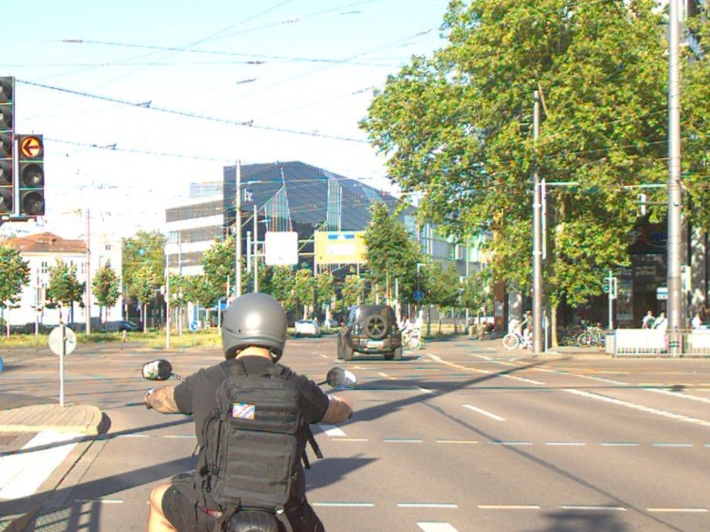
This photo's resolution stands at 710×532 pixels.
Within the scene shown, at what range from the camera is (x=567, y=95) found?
203ft

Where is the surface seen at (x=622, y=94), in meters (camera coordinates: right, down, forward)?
(11.88, -7.31, 61.88)

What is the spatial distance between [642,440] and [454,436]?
2.43 metres

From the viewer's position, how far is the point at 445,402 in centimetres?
2391

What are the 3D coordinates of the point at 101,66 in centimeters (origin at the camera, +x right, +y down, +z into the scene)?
(-478, -359, 2519)

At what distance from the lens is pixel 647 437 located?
59.3 feet

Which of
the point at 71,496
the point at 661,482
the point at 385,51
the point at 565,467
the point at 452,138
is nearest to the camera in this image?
the point at 71,496

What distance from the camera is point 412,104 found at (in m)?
64.8

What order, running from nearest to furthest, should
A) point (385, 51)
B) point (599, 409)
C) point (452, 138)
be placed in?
1. point (599, 409)
2. point (385, 51)
3. point (452, 138)

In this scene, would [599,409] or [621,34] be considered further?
[621,34]

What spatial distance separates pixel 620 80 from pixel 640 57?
155 centimetres

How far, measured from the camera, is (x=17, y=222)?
13.8 metres

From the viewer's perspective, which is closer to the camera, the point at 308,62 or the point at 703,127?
the point at 308,62

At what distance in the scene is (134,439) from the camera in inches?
636

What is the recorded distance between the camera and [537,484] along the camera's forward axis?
501 inches

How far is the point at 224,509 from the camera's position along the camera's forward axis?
508 cm

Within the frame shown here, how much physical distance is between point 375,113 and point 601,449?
165 feet

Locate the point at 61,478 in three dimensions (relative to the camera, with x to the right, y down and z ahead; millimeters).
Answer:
(-2690, 1858, 12123)

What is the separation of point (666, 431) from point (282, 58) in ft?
28.8

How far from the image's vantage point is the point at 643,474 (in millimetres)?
13890

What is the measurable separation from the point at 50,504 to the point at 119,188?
111ft

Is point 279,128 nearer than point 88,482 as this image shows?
No

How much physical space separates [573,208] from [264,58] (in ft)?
151
